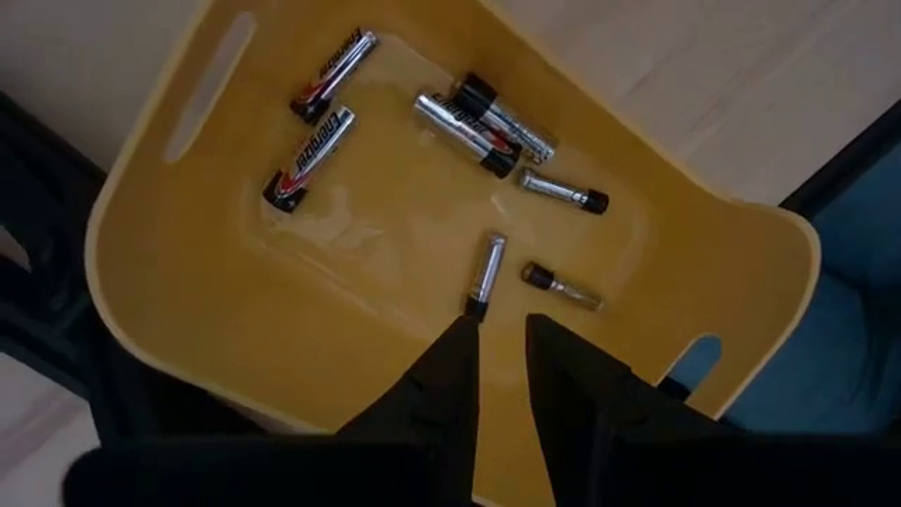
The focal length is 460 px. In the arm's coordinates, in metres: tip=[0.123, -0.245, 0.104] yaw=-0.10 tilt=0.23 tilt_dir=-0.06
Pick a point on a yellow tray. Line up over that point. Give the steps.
Yellow tray: at (142, 199)
Spot straight below the gripper: (424, 223)
Offset right in the picture ≈ -0.087 m
Offset up in the picture ≈ 0.028 m
Picture right, in the arm's axes = (cos(yaw), sin(yaw)) = (cos(-0.10), sin(-0.10)) = (0.995, -0.100)
Picture up, in the arm's axes = (-sin(yaw), cos(yaw)) = (0.100, 0.995)
Move = offset right * picture right + offset up * picture up = -0.087 * (0.995, -0.100) + 0.028 * (0.100, 0.995) = (-0.084, 0.037) m
Target = tip + move = (0.123, -0.245) + (-0.084, 0.037) = (0.039, -0.208) m
Distance to move = sqrt((-0.084)^2 + 0.037^2) = 0.092 m
Lined up to begin with (within 0.02 m)? 0.092 >= 0.02, so no
